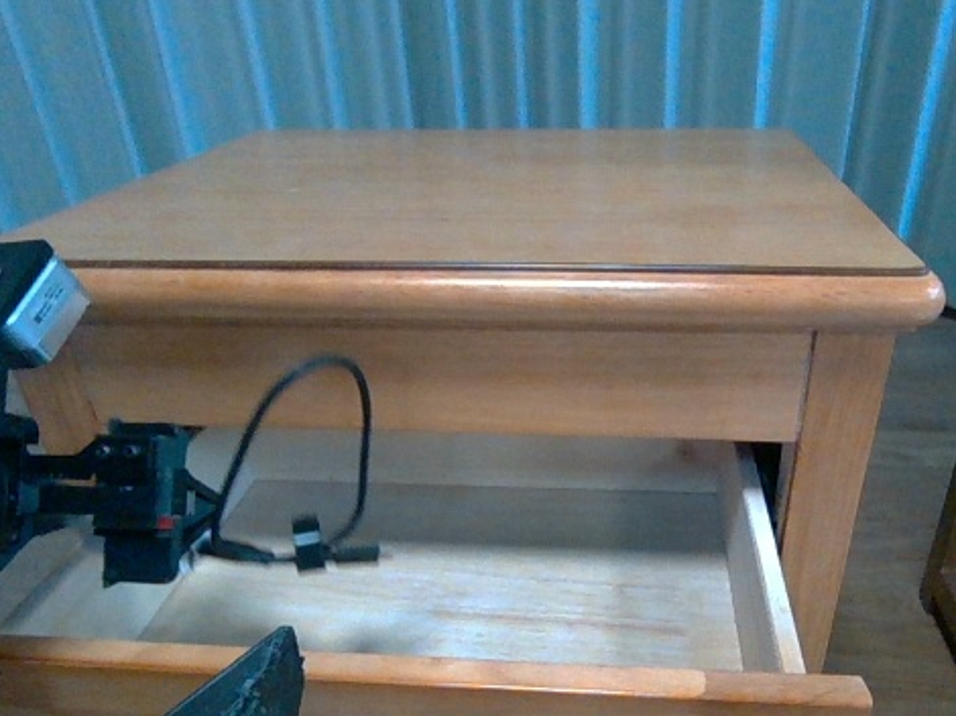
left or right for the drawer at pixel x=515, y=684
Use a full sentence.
To center on the drawer at pixel x=515, y=684, the arm must translate left.
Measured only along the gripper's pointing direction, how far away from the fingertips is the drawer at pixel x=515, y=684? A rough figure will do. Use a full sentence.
Measured along the approach axis, the fingertips are short of the drawer at pixel x=515, y=684 by 0.12 metres.
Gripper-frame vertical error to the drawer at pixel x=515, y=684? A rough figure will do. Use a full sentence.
The TCP, moving up or down in the end effector's frame to center on the drawer at pixel x=515, y=684, needs to go 0.13 metres down.
